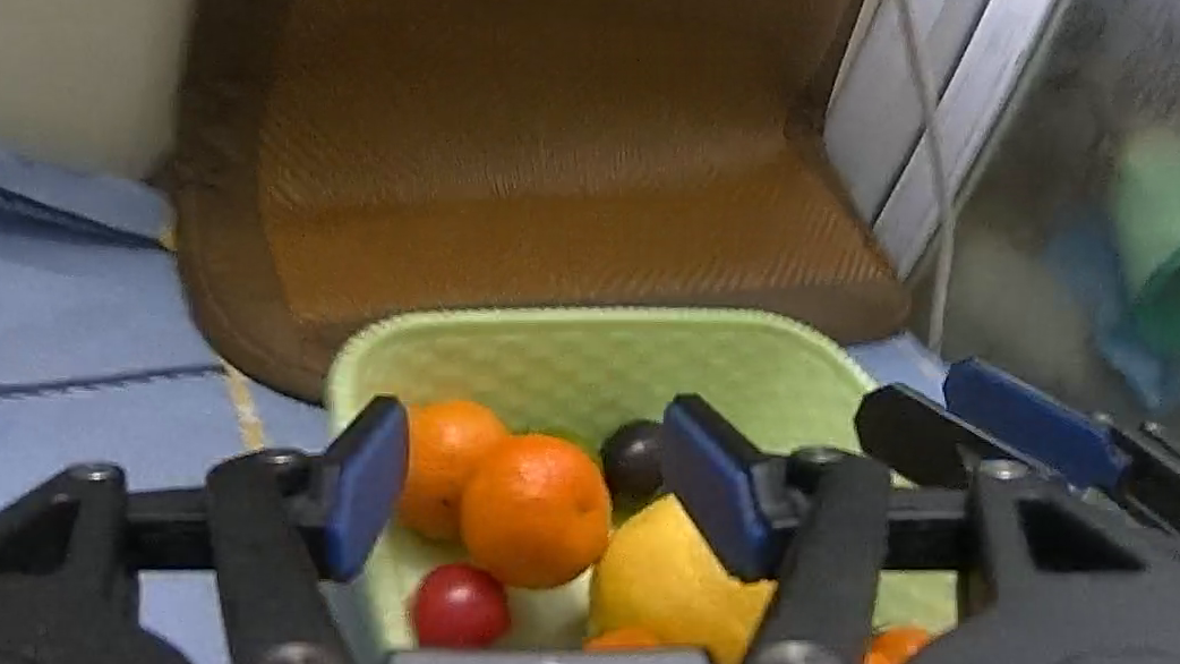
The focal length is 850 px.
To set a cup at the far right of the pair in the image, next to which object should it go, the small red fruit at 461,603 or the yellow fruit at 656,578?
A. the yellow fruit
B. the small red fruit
A
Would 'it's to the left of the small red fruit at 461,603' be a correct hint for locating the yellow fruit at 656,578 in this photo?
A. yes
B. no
B
